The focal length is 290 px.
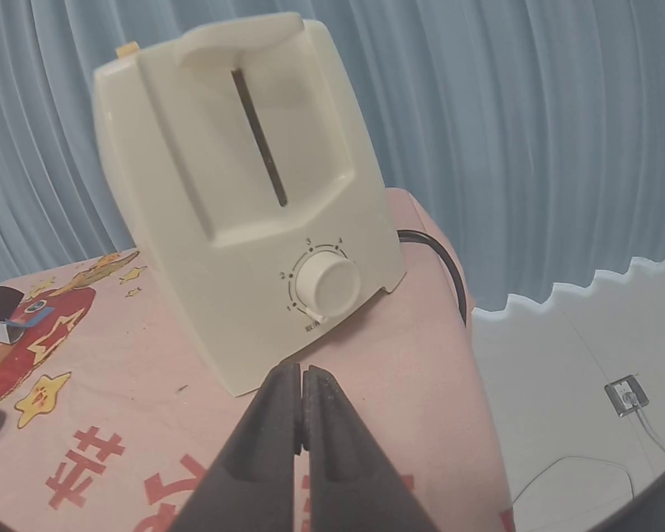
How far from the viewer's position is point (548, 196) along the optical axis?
799 mm

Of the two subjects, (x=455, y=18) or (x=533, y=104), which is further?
(x=533, y=104)

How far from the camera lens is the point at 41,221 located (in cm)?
102.4

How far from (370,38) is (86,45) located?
3.110ft

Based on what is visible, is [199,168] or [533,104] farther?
[533,104]

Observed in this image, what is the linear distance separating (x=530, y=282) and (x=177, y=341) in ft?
3.852

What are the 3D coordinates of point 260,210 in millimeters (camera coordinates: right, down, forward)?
(-30, -23, 117)

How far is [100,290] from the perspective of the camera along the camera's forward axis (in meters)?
0.315

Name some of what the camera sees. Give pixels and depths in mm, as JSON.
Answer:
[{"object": "lever", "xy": [233, 40], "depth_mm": 71}]

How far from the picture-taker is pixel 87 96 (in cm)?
71.0

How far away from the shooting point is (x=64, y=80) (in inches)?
25.57

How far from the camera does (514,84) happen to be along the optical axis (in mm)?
622

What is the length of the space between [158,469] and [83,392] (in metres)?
0.109

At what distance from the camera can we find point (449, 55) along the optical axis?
599mm

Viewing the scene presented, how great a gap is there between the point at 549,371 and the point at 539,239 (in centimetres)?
43.2

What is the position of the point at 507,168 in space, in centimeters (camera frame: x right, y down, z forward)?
(53.0, -27.2, 77.2)

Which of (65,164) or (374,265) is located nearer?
(374,265)

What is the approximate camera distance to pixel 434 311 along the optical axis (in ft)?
0.532
